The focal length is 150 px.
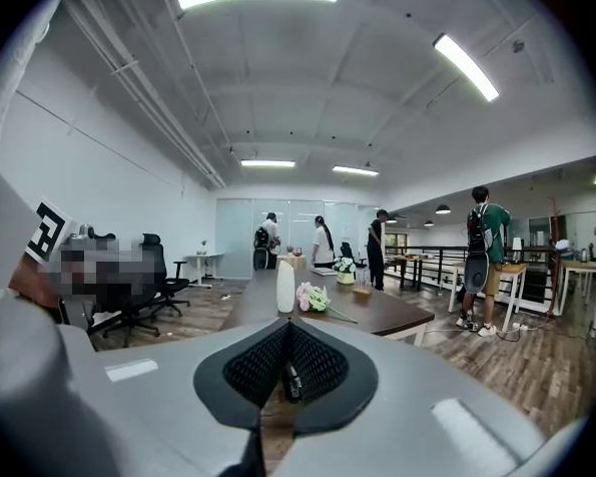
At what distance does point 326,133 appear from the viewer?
3.264m

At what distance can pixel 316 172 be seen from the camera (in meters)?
4.553

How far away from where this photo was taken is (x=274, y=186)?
4.345m

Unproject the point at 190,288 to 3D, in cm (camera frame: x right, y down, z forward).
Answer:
(-239.4, 111.5, 285.1)

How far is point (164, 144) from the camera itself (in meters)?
1.957

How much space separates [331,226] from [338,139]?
2427 millimetres

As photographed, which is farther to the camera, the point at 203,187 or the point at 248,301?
the point at 203,187

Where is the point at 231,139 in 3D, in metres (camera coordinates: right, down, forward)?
(-1.577, -2.409, 3.109)

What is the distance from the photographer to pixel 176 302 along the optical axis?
1.832 m

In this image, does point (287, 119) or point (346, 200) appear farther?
point (346, 200)

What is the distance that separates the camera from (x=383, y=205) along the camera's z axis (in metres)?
4.787

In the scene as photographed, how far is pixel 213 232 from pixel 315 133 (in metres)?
3.776

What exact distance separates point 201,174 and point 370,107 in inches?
171.73

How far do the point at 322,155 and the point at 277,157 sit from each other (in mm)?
1290

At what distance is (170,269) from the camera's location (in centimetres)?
230.8

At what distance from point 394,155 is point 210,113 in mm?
4816

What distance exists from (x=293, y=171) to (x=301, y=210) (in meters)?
1.267

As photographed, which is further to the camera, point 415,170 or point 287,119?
point 415,170

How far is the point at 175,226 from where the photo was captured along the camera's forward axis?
99.71 inches

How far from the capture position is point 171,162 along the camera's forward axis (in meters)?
2.269

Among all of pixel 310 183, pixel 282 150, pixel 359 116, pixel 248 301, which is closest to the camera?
pixel 248 301

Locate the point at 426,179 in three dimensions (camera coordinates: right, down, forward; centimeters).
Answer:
(326.1, -148.4, 308.6)

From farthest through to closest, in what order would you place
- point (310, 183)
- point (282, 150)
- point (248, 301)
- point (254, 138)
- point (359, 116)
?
point (310, 183)
point (282, 150)
point (254, 138)
point (359, 116)
point (248, 301)
